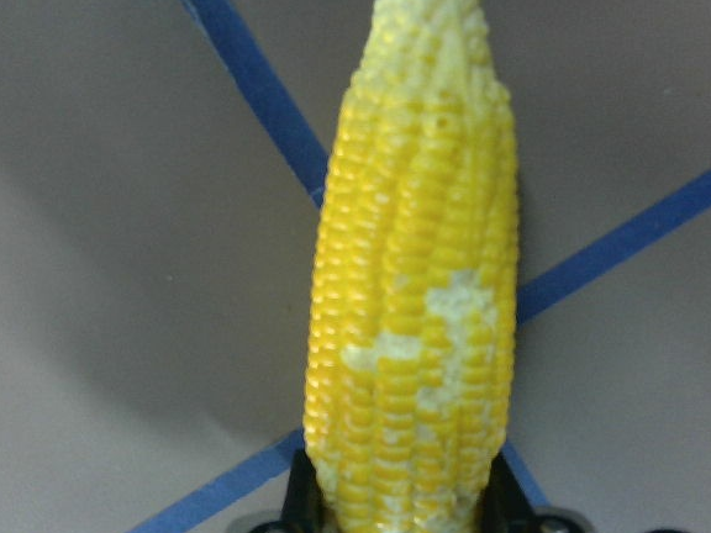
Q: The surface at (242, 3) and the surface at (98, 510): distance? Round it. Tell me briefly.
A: ~15 centimetres
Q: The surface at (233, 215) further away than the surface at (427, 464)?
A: Yes.
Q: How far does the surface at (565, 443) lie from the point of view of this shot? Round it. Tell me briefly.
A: Maybe 18 centimetres.
